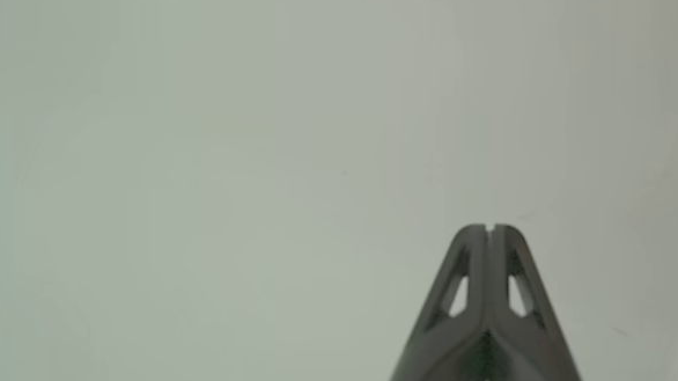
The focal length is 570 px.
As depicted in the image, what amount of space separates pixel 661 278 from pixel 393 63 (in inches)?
18.58

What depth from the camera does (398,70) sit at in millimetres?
654

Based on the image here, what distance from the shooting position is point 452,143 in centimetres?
68.2

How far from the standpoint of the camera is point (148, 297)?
883 mm

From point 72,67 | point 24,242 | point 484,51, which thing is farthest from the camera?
point 24,242

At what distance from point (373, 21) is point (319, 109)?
123 mm

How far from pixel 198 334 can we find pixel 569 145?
0.601 metres

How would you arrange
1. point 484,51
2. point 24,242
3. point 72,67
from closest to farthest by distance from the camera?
point 484,51 < point 72,67 < point 24,242

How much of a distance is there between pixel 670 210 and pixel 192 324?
69.4 cm

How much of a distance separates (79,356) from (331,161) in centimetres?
52.3

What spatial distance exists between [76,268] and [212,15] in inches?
16.43

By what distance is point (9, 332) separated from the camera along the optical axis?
3.134 feet

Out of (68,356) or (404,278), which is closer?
(404,278)

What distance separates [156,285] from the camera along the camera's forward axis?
2.853 feet

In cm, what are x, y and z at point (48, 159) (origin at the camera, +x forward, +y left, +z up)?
(79.6, 34.3, 3.7)

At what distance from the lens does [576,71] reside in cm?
60.9

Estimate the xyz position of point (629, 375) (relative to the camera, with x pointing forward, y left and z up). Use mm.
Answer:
(806, -448, -295)

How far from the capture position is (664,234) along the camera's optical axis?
0.682 meters

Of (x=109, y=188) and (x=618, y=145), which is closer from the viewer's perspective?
(x=618, y=145)

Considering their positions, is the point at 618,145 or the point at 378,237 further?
the point at 378,237

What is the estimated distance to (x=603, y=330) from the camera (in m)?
0.774

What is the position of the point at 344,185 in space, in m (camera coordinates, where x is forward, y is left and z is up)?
(0.740, -0.007, 0.006)

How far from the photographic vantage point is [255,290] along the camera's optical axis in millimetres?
846
